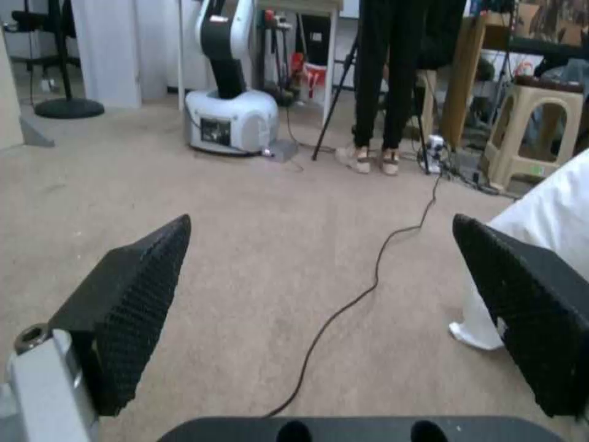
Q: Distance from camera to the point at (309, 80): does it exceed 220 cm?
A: yes
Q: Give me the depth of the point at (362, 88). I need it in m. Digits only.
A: 1.678
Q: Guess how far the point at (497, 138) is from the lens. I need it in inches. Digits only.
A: 74.3
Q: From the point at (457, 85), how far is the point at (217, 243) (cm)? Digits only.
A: 234.5
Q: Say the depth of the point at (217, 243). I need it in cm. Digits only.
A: 102.5
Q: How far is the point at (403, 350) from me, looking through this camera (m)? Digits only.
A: 0.761
